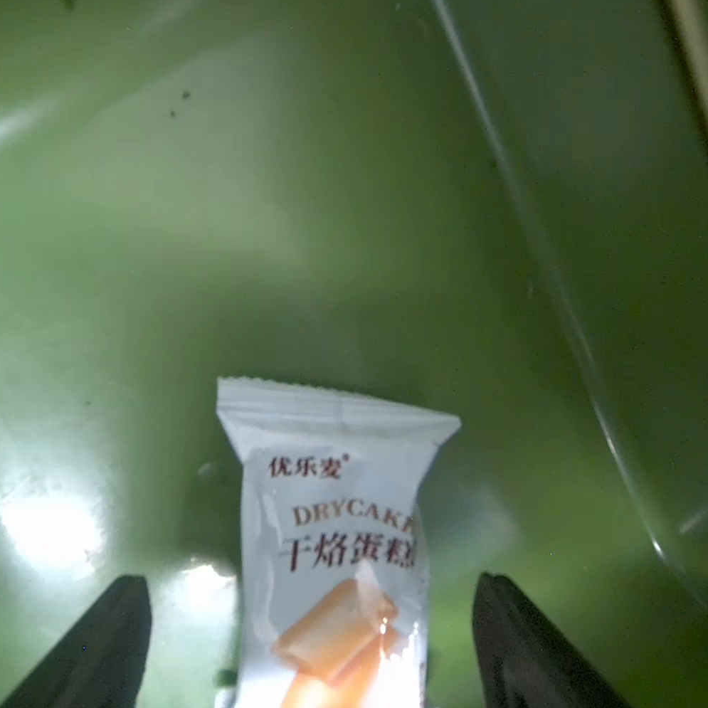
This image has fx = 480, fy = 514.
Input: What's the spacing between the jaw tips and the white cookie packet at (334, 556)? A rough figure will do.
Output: roughly 1 centimeter
